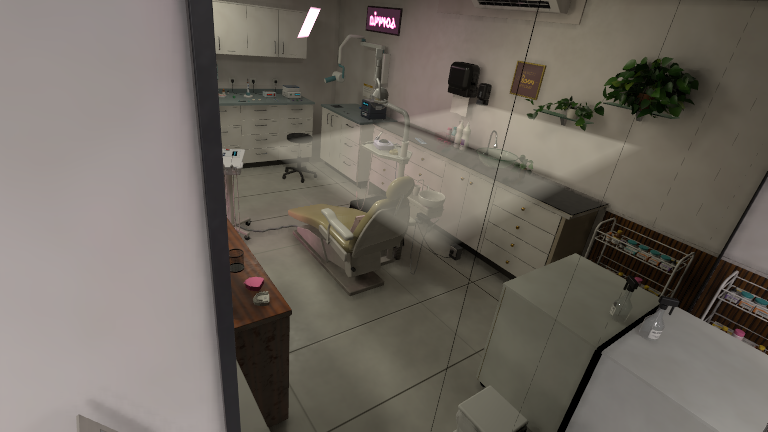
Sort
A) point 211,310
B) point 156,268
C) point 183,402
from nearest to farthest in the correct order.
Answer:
point 156,268 < point 211,310 < point 183,402

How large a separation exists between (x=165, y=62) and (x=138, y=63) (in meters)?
0.023

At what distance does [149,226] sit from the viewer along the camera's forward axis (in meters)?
0.447

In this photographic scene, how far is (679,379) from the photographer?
1690 mm

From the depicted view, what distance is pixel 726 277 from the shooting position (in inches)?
101.80

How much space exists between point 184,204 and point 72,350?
21.0 cm

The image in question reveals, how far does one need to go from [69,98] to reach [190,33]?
123 mm

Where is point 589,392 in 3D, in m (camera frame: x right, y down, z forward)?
(0.977, 0.839, 1.885)

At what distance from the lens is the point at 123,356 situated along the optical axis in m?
0.494

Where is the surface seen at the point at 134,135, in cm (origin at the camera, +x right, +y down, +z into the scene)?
(-25.2, -8.1, 40.1)

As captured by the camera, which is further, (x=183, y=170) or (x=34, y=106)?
(x=183, y=170)

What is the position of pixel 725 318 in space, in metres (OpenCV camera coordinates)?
(2.236, 0.671, 2.596)

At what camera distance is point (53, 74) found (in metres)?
0.346

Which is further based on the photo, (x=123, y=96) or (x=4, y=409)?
(x=4, y=409)

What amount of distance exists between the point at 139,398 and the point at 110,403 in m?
0.033

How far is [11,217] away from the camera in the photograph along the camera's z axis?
371 millimetres

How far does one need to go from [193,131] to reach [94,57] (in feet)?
0.343

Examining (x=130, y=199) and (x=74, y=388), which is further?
(x=74, y=388)

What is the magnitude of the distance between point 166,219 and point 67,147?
0.383 ft

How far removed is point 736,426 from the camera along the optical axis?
150.3 centimetres

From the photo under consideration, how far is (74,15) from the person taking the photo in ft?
1.109

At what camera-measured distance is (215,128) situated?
428 mm

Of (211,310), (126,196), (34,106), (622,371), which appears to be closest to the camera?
(34,106)
